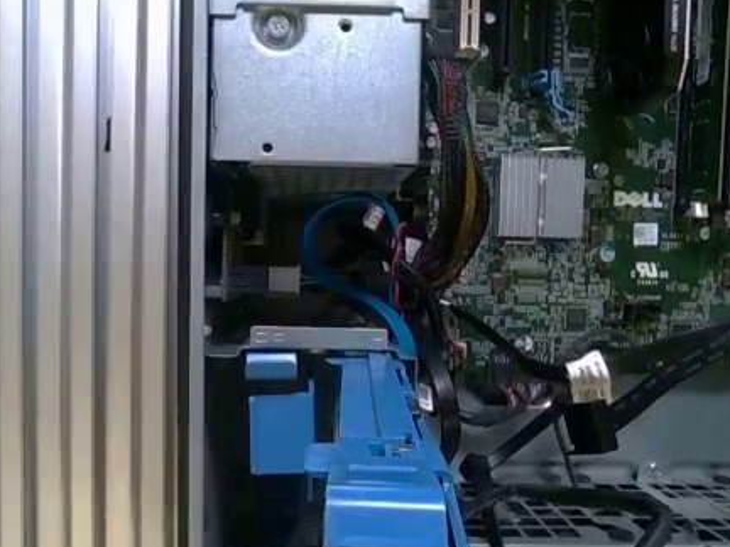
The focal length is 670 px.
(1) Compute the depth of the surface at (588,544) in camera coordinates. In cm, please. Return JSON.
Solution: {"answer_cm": 27.9}
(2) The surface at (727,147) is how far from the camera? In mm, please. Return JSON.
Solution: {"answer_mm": 348}
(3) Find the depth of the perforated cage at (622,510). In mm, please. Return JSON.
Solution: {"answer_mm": 312}
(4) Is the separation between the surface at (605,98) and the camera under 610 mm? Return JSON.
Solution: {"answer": true}
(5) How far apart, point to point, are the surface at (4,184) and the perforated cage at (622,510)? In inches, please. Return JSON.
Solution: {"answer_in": 14.0}
